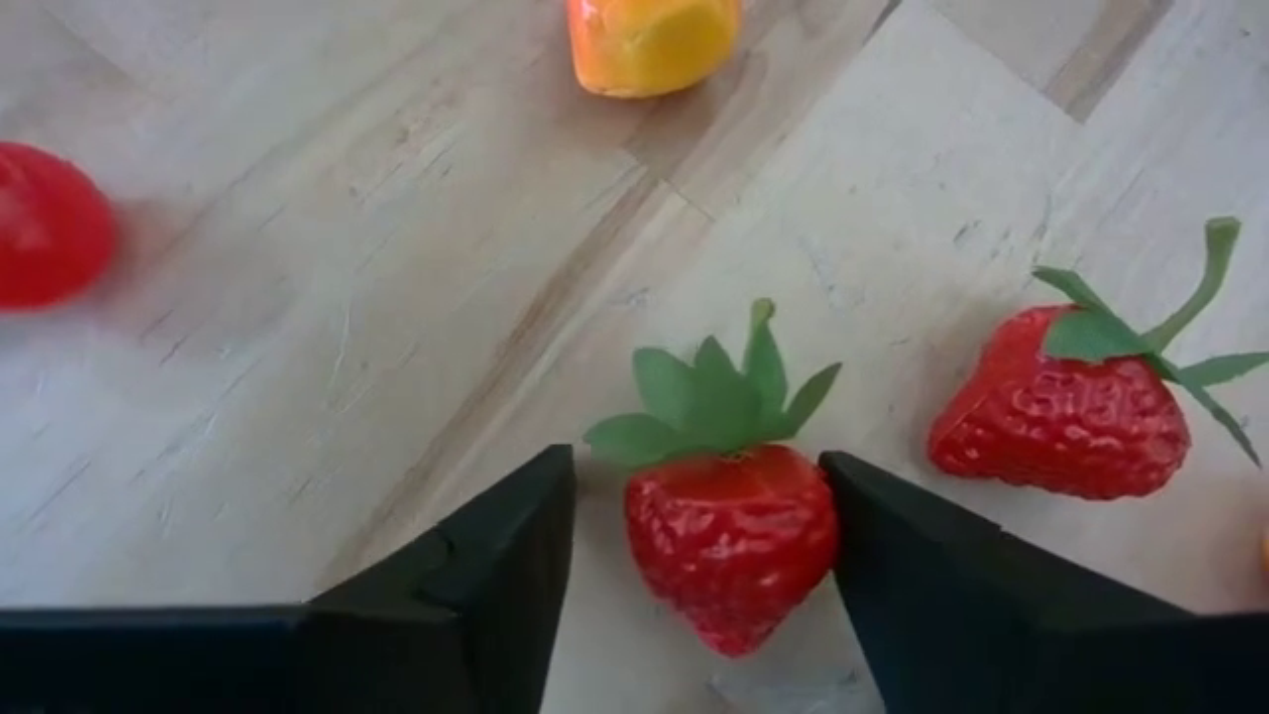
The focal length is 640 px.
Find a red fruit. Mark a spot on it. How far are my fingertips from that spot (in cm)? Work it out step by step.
Where the fingertips would meet: pixel (699, 475), depth ~ 11.0 cm
Red fruit: pixel (40, 223), depth ~ 9.3 cm
Ahead = object depth - fingertip depth = 9.3 - 11.0 = -1.7 cm
Right of the fingertips ~ -9.8 cm
Down from the fingertips ~ -3.9 cm
Straight-line distance = sqrt(ahead**2 + right**2 + down**2) = sqrt((-1.7)**2 + (-9.8)**2 + (-3.9)**2) = 10.7 cm
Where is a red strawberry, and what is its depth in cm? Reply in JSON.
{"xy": [730, 536], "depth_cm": 8.5}
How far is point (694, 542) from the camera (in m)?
0.087
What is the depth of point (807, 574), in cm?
8.8
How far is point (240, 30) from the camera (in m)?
0.113
